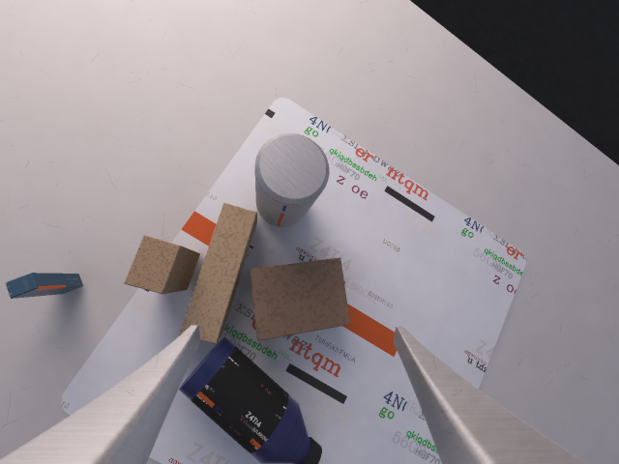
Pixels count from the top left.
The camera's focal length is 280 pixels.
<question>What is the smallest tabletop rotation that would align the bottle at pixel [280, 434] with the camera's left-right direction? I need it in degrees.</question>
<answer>42 deg</answer>
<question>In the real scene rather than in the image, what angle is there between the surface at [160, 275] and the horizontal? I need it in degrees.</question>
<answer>0 deg</answer>
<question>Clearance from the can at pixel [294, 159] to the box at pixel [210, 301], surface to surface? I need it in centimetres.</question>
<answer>0.7 cm</answer>
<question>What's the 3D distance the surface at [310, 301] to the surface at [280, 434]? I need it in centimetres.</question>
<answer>12.6 cm</answer>
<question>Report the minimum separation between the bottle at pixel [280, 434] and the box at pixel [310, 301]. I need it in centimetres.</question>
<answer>2.0 cm</answer>
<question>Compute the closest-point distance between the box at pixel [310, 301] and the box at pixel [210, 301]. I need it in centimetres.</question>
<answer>1.0 cm</answer>
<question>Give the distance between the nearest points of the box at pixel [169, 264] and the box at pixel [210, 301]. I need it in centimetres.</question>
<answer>1.6 cm</answer>
